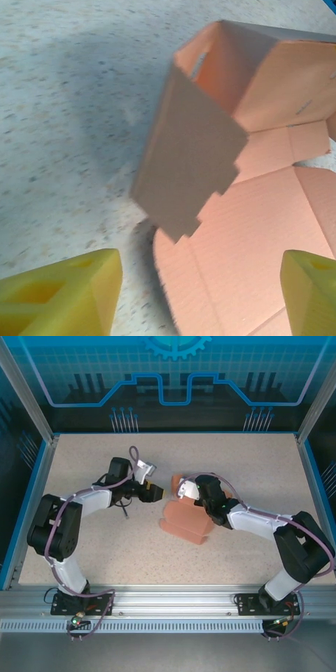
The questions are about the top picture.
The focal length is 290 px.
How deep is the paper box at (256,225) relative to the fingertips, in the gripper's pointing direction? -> 11.4 cm
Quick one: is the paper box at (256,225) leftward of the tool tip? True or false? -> false
